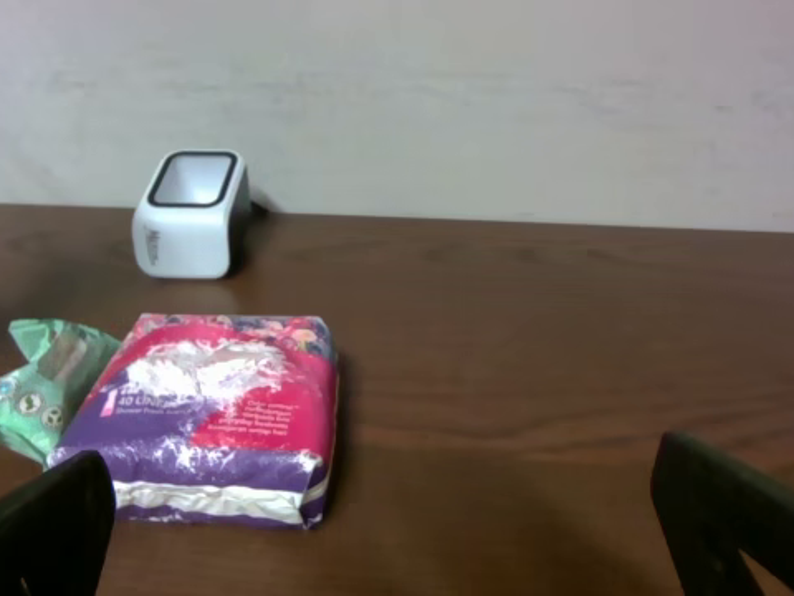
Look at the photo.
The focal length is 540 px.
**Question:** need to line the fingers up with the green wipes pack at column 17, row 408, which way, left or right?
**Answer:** Left, as far as I can tell.

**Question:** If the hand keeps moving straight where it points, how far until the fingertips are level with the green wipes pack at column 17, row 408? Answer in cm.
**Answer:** Around 16.5 cm to go.

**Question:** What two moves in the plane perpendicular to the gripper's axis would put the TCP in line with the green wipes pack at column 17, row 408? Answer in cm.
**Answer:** You'd move 19.3 cm left and 10.5 cm down.

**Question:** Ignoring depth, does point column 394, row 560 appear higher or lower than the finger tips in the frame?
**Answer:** In the frame, point column 394, row 560 appears lower than the finger tips.

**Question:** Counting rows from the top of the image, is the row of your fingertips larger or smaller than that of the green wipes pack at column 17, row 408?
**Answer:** The row number is larger for the fingertips.

